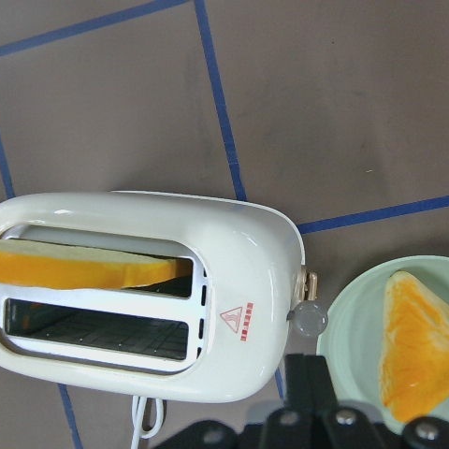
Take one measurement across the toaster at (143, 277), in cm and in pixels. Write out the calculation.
Physical size ≈ 13.6 cm
Edge pixels: (132, 394), (151, 193)
Size in pixels = √((151 - 132)² + (394 - 193)²) = 202 px
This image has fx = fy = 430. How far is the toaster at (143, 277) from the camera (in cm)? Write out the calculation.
Distance = focal length · physical size / size in pixels = 430 · 13.6 / 202 = 29.0 cm
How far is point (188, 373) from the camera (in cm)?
27.9
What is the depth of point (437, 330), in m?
0.38
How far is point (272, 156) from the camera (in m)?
0.42
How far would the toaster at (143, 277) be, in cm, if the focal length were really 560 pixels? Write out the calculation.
Distance = focal length · physical size / size in pixels = 560 · 13.6 / 202 = 37.7 cm
